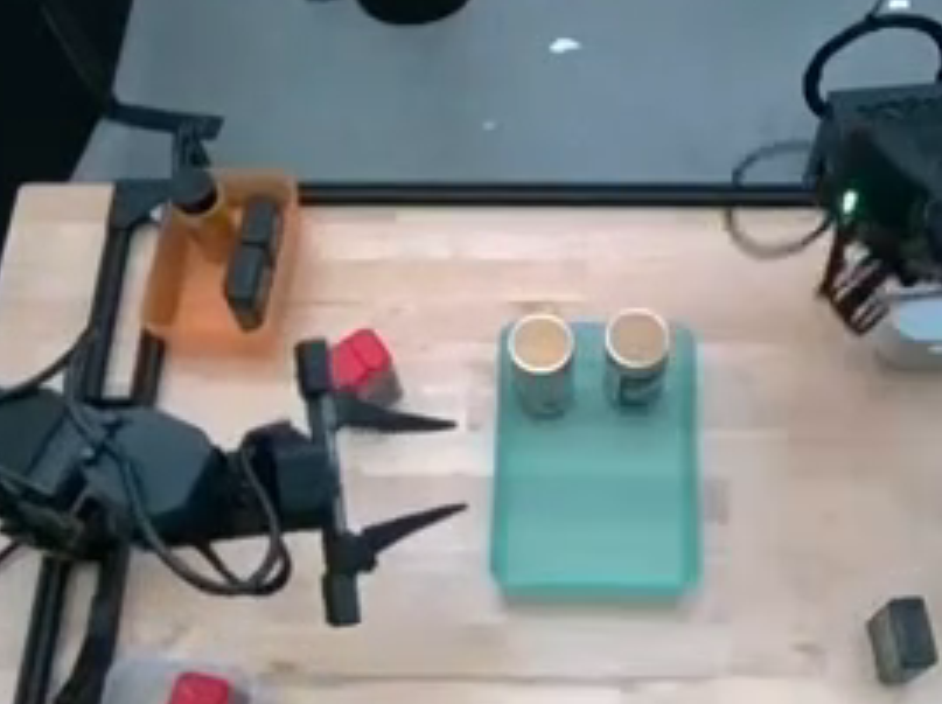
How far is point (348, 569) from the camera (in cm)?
69.8
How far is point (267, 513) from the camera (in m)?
0.66
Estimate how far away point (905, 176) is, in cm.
73.7
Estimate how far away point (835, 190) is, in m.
0.75
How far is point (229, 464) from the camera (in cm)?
68.5
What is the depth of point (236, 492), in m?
0.68
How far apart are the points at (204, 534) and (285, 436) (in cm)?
9.9
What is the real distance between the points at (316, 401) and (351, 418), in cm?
3.5
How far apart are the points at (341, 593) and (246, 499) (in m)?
0.08
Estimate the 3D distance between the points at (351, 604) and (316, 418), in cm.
12.1
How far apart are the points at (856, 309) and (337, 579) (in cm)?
44.7
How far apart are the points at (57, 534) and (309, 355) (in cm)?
35.6
